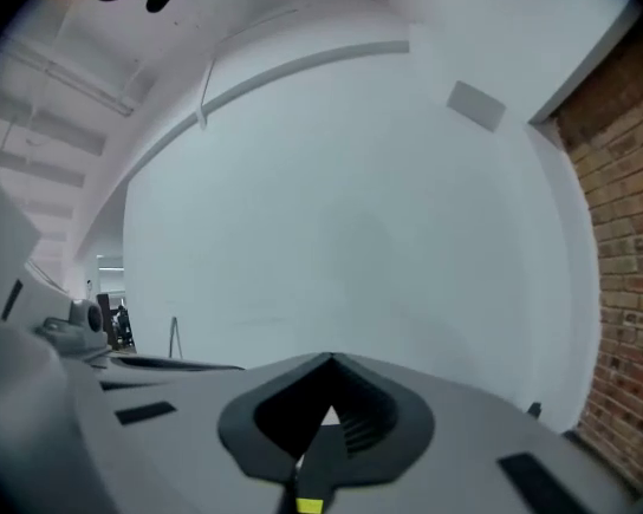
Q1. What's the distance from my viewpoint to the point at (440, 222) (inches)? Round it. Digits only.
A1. 20

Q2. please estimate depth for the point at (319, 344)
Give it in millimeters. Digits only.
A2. 590

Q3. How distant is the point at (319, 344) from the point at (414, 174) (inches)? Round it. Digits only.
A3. 27

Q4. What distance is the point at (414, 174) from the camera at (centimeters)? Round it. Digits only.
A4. 55

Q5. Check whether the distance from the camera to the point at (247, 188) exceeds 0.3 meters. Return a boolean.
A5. true

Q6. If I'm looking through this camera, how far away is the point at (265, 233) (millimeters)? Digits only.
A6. 668

